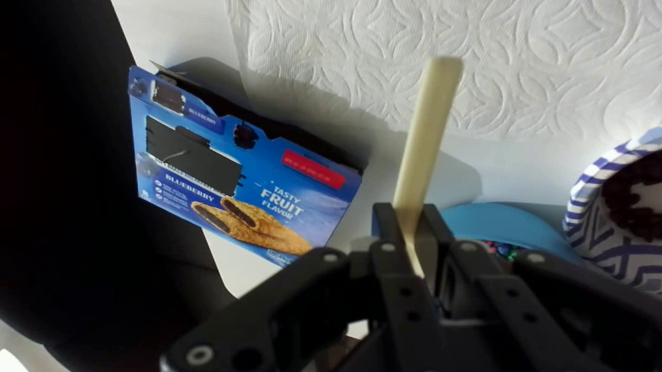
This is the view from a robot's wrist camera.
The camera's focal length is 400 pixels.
Q1. Tell me the distance from the viewpoint to the spot at pixel <207, 177>. Answer in inches. Digits only.
A1. 13.8

Q2. Looking at this photo, is the spot at pixel <446, 15> or the spot at pixel <563, 207> farther from where the picture was taken?
A2. spot at pixel <563, 207>

Q3. What's the distance from my viewpoint to the spot at pixel <137, 87>? Answer in inches. Digits only.
A3. 12.2

Q4. What's the depth to the spot at pixel <440, 177>? Answer in inches. Digits only.
A4. 12.8

Q5. What's the camera's distance to the spot at pixel <121, 141>? Answer in inches. Digits only.
A5. 37.0

Q6. How far is the spot at pixel <440, 177> away from the spot at pixel <446, 15>? Answer in inches. Digits only.
A6. 5.0

Q7. Can you tell how far the spot at pixel <265, 220> is from the camera? Answer in inches. Digits only.
A7. 14.6

